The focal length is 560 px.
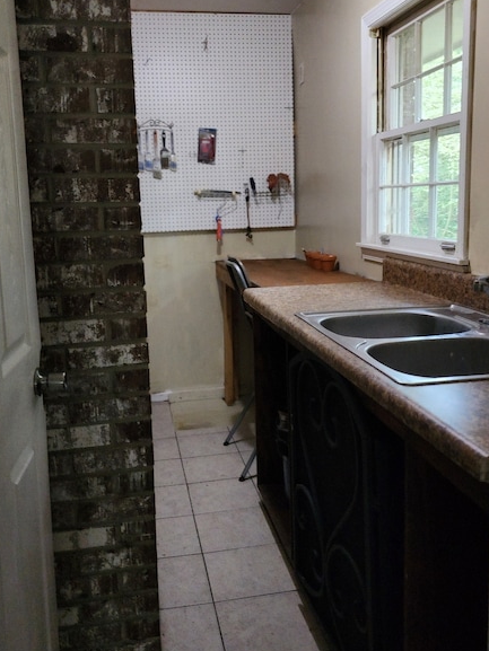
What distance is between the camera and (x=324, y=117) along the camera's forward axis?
3.21m

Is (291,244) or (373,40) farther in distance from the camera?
(291,244)

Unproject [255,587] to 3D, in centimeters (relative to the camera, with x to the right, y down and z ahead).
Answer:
(4, 94, 206)

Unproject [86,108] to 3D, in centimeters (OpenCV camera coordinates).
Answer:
(-39, -54, 133)

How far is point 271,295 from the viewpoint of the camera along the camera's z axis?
230 centimetres

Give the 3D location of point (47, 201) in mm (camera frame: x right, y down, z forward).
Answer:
(-488, -310, 1348)

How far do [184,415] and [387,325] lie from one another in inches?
80.3

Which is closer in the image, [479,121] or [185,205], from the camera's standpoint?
[479,121]

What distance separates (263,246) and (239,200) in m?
0.36

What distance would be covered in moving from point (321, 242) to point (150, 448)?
2.19m

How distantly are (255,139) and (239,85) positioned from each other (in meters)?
0.36

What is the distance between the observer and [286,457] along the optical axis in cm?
231

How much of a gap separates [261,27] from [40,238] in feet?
9.35

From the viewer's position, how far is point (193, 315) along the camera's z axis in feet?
12.6

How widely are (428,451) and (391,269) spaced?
1606 mm

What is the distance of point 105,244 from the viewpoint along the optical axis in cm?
141

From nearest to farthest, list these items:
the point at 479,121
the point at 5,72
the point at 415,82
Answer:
the point at 5,72 < the point at 479,121 < the point at 415,82

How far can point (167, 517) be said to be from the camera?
2.51 meters

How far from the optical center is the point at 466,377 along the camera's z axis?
1.23 m

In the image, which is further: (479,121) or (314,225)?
(314,225)

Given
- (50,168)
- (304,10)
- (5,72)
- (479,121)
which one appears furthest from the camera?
(304,10)

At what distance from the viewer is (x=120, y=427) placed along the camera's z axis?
1.50m

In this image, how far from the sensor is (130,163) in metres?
1.37
